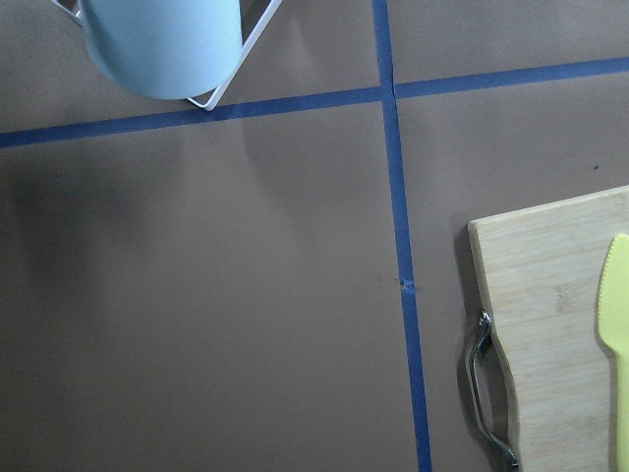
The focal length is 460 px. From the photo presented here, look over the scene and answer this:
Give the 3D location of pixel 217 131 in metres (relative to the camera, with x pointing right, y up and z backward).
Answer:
(-0.066, 0.073, -0.312)

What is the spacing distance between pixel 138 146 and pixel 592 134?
0.309 metres

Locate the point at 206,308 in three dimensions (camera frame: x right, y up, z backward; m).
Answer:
(-0.076, -0.049, -0.323)

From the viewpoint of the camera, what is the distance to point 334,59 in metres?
0.307

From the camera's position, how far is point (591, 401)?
0.312 meters

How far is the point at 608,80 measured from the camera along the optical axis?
0.306 metres

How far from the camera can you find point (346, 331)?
324 millimetres

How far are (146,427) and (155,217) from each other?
152 millimetres

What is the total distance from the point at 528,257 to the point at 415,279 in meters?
0.075

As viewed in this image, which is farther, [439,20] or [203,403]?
[203,403]

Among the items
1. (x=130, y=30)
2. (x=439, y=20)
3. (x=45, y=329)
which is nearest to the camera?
(x=130, y=30)

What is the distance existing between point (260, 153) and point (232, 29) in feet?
0.357

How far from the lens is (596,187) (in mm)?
312

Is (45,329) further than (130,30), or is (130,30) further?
(45,329)

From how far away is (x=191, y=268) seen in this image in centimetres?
32.0

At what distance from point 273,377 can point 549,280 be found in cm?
20.0

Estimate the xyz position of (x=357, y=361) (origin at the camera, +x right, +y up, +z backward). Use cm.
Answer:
(3.0, -8.7, -32.5)

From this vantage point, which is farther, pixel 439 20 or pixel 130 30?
pixel 439 20

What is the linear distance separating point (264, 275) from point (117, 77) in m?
0.160

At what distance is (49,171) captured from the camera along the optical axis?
1.035 feet

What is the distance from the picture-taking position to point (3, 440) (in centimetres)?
33.1

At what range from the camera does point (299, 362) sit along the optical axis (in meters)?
0.326

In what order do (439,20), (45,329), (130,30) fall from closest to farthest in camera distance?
1. (130,30)
2. (439,20)
3. (45,329)
